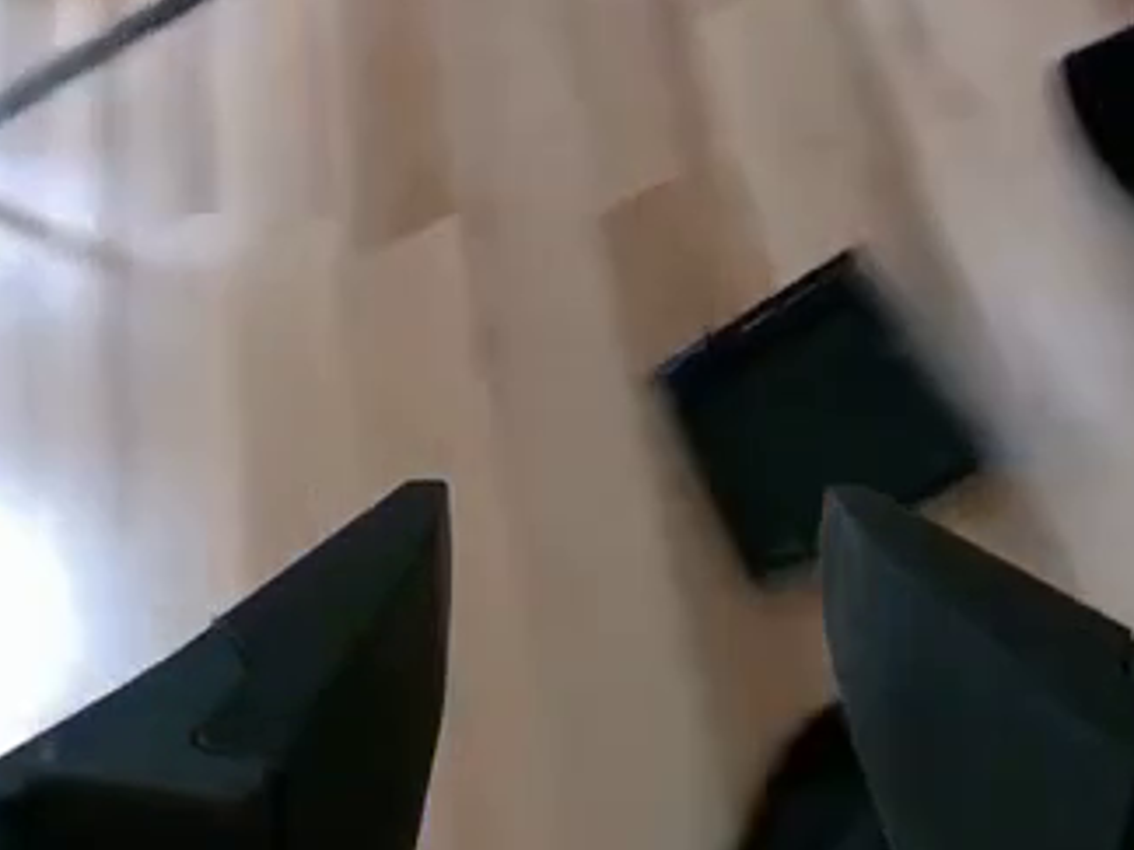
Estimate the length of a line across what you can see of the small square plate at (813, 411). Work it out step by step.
Physical span ≈ 6.0 cm
Edge pixels: (702, 478), (913, 361)
Apparent span = √((913 - 702)² + (478 - 361)²) = 241 px
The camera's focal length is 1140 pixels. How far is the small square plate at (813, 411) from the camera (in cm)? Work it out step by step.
Depth = focal length · physical span / apparent span = 1140 · 6.0 / 241 = 28.4 cm
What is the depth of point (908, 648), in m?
0.087
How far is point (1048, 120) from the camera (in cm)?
28.9
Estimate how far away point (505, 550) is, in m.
0.317
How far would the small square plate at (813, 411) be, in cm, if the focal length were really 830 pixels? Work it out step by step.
Depth = focal length · physical span / apparent span = 830 · 6.0 / 241 = 20.7 cm
